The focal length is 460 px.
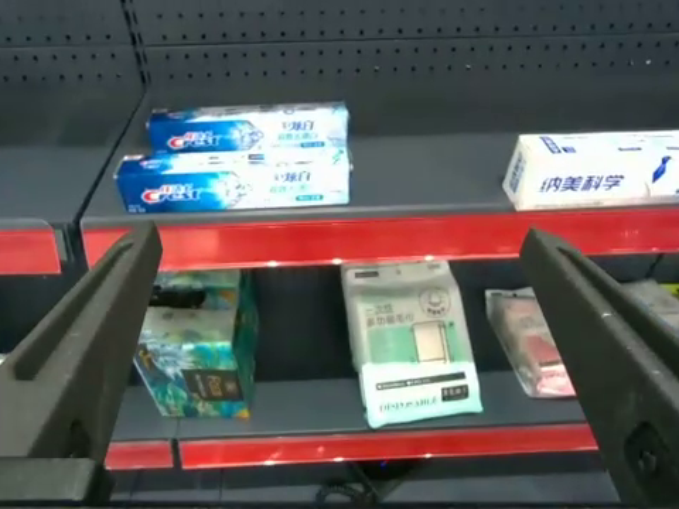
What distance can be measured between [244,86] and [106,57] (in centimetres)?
17.2

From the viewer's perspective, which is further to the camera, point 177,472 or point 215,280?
point 177,472

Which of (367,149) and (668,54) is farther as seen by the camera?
(668,54)

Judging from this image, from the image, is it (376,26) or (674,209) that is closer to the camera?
(674,209)

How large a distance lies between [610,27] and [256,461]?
0.752 m

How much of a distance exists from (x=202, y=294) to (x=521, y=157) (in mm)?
408

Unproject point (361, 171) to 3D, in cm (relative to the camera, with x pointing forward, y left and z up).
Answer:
(45.6, -2.2, 8.0)

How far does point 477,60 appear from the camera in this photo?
0.618 m

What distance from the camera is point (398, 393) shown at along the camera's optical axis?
0.676 m

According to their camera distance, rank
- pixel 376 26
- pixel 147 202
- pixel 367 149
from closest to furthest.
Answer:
pixel 147 202 < pixel 367 149 < pixel 376 26

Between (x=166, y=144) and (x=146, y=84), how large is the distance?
0.185 metres

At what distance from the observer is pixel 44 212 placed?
38.7cm

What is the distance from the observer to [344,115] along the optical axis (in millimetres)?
464

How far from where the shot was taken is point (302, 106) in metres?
0.471

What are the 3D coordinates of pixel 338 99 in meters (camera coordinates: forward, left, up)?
(0.577, 0.000, 0.191)

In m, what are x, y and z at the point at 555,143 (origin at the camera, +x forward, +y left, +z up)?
(0.403, -0.182, 0.093)

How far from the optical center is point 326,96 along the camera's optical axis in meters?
0.585

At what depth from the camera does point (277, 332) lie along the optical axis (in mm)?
798

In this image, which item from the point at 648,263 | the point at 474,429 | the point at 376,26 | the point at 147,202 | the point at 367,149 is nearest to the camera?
the point at 147,202

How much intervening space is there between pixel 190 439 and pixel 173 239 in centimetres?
38.2

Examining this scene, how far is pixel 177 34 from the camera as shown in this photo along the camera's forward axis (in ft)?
1.830

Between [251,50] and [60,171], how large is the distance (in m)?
0.274

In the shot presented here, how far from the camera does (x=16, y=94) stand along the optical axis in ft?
1.838
